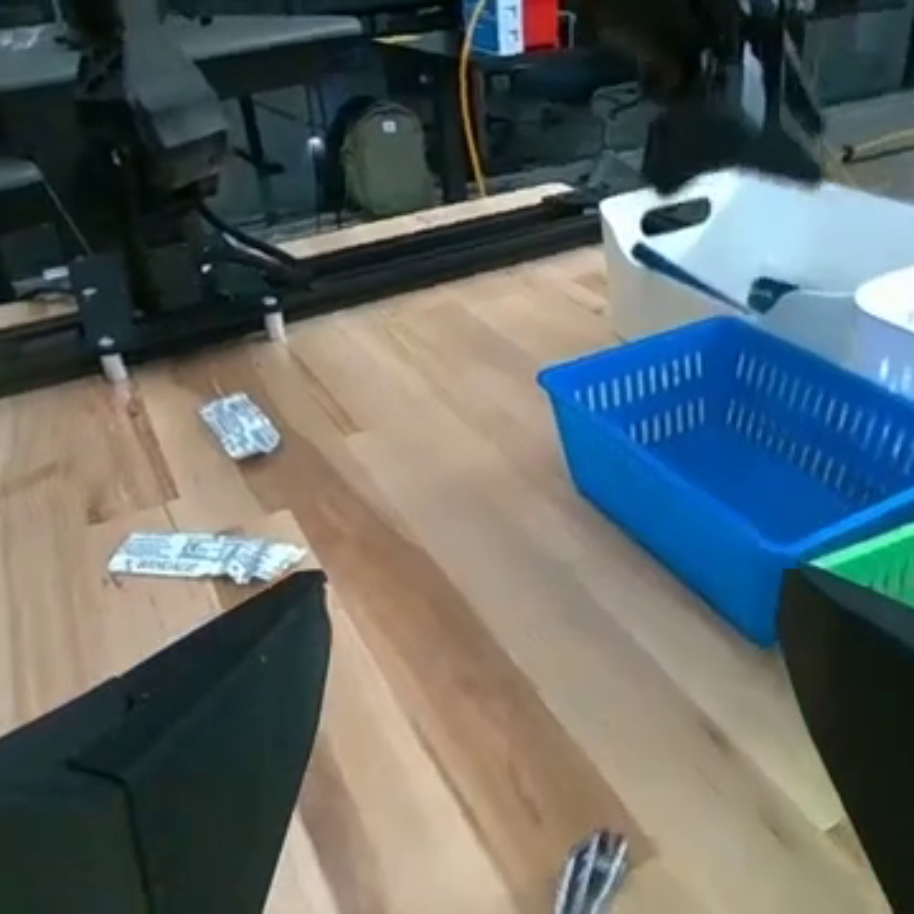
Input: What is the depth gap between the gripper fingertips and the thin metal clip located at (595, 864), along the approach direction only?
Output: Looks like 77 millimetres.
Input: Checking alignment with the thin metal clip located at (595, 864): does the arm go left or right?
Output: Right, as far as I can tell.
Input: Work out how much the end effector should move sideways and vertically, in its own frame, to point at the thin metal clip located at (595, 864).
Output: Move the gripper 18 millimetres right and 130 millimetres down.
